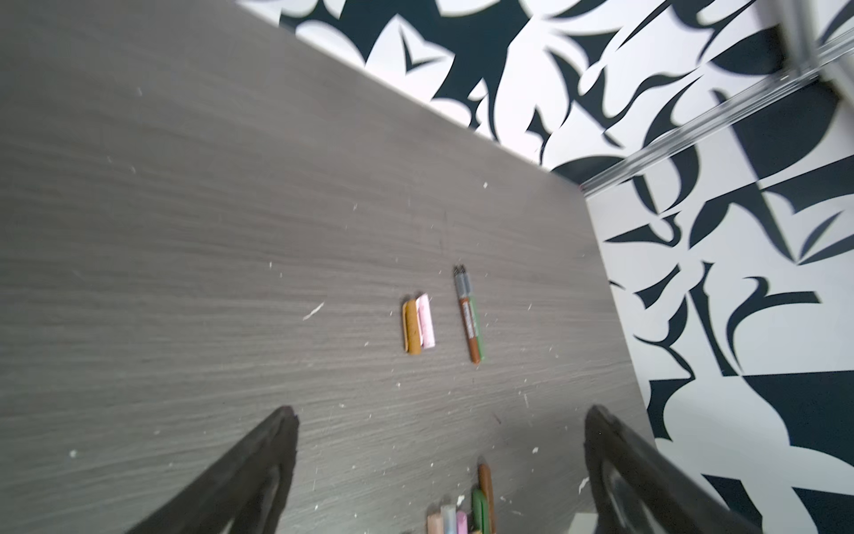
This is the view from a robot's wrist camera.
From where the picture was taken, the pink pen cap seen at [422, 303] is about three hundred fifty-seven millimetres away.
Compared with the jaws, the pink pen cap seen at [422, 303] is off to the left.
